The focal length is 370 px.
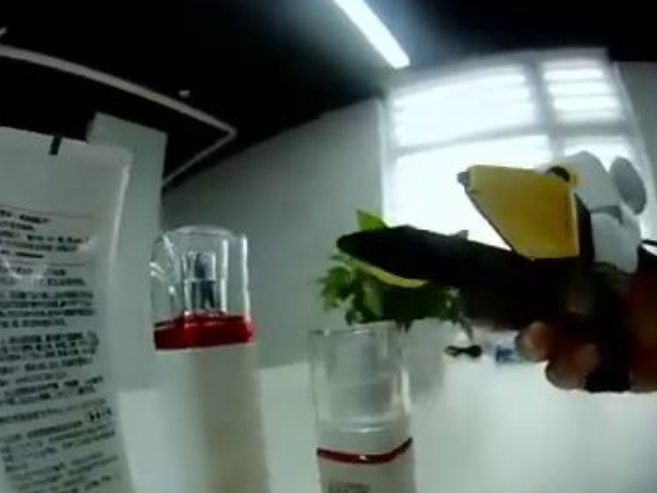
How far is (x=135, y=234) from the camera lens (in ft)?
8.203

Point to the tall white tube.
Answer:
(42, 385)

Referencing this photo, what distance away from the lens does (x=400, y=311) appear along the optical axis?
0.690 metres

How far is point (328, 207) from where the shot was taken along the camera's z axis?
107.00 inches

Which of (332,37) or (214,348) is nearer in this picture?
(214,348)

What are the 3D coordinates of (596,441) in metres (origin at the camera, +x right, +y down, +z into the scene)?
(0.251, 0.171, 0.245)

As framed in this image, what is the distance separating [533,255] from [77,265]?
0.459 feet

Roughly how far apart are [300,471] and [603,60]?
289.4 cm

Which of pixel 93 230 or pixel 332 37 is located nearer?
pixel 93 230

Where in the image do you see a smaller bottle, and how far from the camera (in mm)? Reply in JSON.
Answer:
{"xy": [367, 490], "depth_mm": 96}

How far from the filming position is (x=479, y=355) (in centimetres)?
107.4

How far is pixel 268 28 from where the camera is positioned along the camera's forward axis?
2.167 metres

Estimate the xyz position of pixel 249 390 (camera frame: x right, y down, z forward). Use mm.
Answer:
(-34, 57, 143)

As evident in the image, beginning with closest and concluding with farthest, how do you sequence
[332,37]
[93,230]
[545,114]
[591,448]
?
1. [93,230]
2. [591,448]
3. [545,114]
4. [332,37]

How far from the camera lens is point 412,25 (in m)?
2.266

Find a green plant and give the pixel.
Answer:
(393,293)

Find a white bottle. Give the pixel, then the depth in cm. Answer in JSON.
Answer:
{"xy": [205, 367], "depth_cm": 13.2}

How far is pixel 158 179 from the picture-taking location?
273.4 centimetres

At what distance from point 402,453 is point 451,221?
2303mm

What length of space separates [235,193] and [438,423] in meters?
3.158

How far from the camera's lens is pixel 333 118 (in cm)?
287.0
